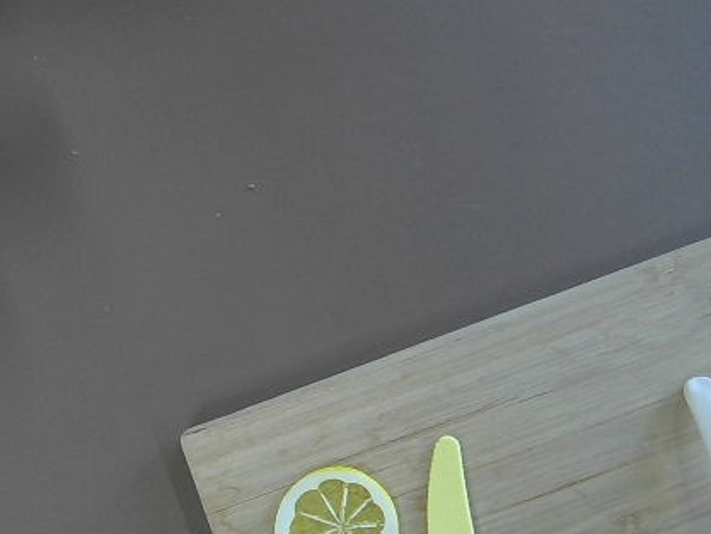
the spot at (x=229, y=17) depth value (centimetres)	41.0
d(the spot at (x=12, y=290), the spot at (x=229, y=17)) (centimetres)	17.5
the spot at (x=46, y=81) ↔ the spot at (x=346, y=516) distance (centimetres)	26.2
dist the spot at (x=573, y=371) to the spot at (x=563, y=265) (centimetres)	5.5
viewer distance to the spot at (x=12, y=290) (centimetres)	38.5
the spot at (x=46, y=81) z-depth (centimetres)	40.0
